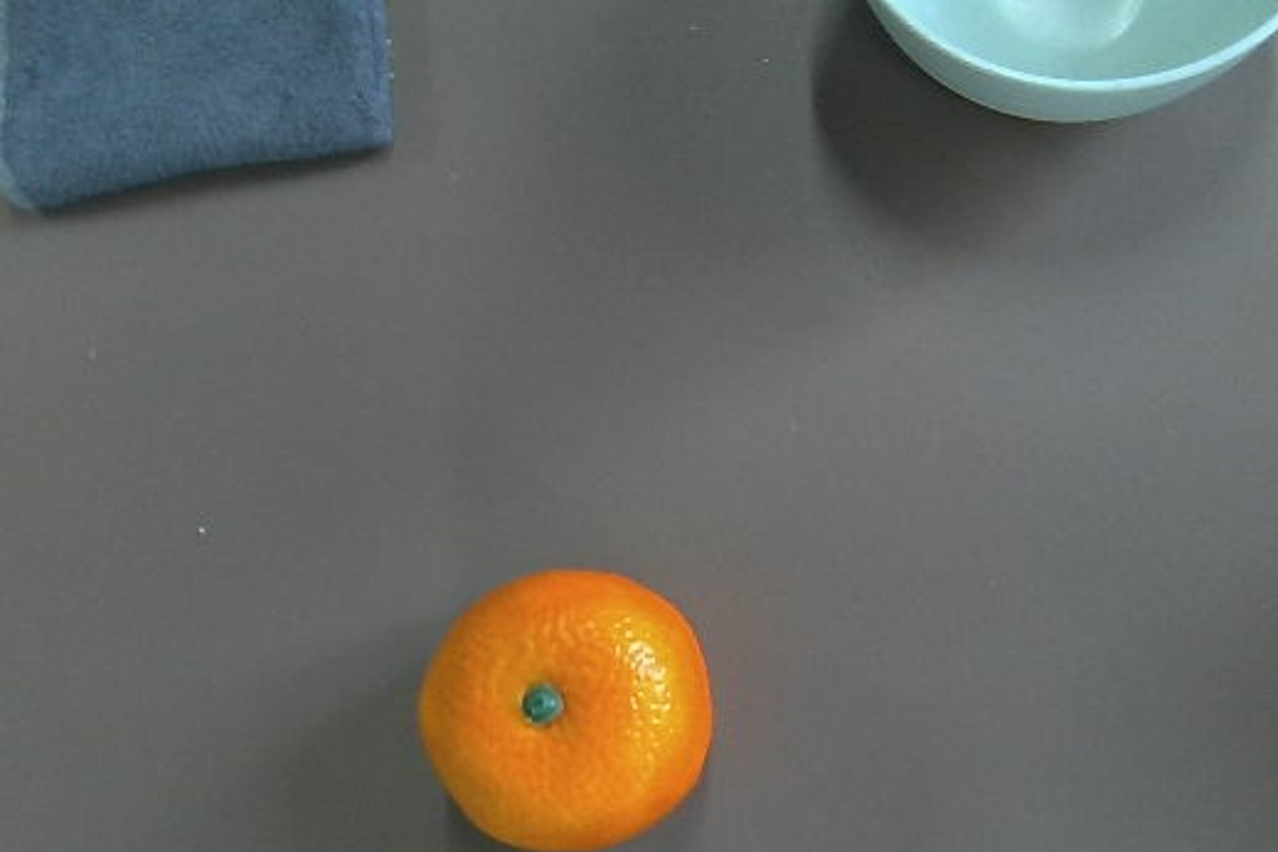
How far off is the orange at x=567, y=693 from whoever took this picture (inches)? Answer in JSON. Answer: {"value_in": 10.6}
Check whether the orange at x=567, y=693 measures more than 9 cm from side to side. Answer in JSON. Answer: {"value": false}
